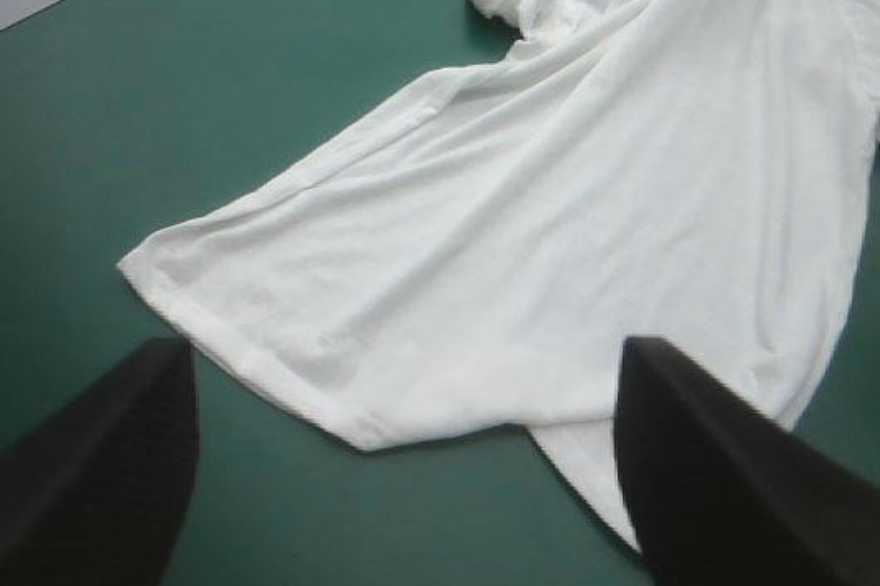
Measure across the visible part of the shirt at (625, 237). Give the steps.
Actual span ~ 31.7 cm
Opposite edges: (471, 65), (793, 425)
Span in the image = sqrt((793 - 471)**2 + (425 - 65)**2) = 483 px
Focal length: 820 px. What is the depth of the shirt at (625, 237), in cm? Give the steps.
Distance from the camera = focal length * actual span / span in the image = 820 * 31.7 / 483 = 53.8 cm
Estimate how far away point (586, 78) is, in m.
0.613
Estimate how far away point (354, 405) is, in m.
0.487
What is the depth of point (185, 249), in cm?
54.1
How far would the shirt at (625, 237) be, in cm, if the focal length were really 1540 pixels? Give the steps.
Distance from the camera = focal length * actual span / span in the image = 1540 * 31.7 / 483 = 101.1 cm
